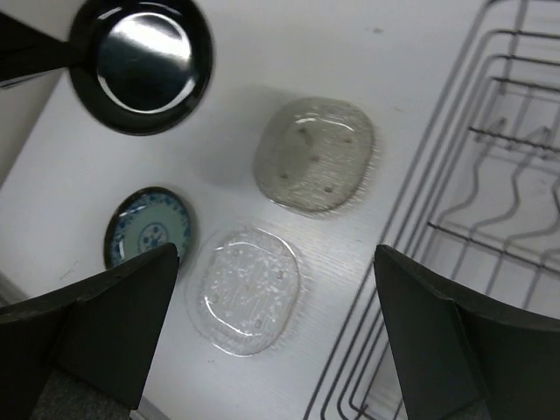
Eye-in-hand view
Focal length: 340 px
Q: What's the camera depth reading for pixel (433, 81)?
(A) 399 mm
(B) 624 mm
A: A
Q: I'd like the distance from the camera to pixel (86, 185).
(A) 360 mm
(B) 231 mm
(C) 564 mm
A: C
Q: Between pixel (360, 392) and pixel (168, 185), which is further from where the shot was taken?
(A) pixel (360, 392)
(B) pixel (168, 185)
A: B
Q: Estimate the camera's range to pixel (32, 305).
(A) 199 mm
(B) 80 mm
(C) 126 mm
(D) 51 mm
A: B
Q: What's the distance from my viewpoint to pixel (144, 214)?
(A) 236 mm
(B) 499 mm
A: B
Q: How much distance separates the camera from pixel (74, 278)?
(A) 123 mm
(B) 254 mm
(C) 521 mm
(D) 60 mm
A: C
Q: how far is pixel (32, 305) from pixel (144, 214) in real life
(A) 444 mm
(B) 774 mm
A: A
